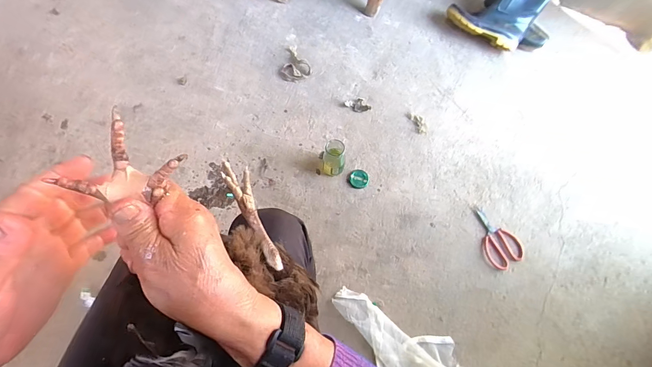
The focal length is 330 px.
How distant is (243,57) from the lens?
3.447 ft

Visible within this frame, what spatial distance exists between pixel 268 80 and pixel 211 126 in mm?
228

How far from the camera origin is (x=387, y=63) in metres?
1.06

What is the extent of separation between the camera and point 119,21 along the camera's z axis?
1.06 metres

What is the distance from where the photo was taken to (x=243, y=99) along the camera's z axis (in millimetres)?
1001

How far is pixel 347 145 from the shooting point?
970mm

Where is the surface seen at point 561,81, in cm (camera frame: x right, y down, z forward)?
(77.9, -33.8, 108.6)

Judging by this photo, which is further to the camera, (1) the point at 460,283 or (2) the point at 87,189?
(1) the point at 460,283

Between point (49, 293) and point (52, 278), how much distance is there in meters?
0.01

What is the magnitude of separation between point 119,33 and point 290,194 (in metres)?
0.76

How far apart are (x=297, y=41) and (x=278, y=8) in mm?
150

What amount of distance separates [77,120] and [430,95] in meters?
1.06

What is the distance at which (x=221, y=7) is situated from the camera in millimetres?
1100

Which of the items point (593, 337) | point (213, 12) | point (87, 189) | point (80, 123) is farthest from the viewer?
point (213, 12)

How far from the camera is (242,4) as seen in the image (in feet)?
3.62

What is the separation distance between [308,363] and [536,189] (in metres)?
0.94

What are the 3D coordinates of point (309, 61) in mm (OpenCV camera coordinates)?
(-53, -389, 1046)

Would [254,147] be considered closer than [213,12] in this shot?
Yes

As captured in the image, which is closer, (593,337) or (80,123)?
(593,337)

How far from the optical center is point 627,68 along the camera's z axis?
1067mm

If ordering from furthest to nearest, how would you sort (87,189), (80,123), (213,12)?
(213,12), (80,123), (87,189)

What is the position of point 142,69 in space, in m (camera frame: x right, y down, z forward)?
(-0.568, -0.355, 1.017)

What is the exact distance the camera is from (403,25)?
110.5cm
